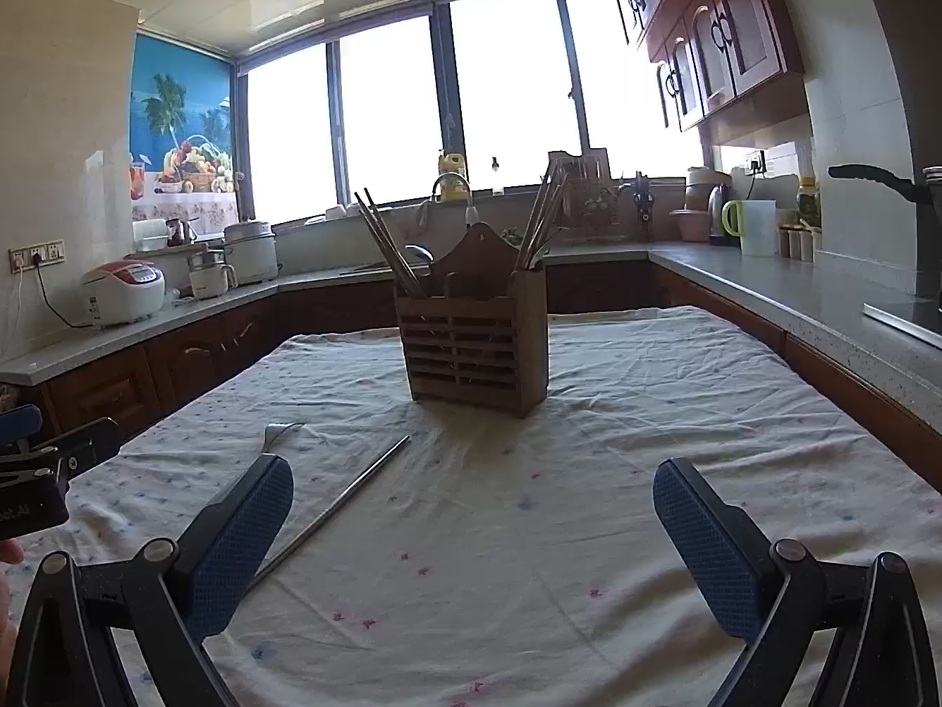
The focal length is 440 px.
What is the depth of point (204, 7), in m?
1.43
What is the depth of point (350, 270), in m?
1.78
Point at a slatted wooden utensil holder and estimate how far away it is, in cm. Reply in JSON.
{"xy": [474, 339], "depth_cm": 41.5}
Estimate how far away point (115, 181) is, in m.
1.29
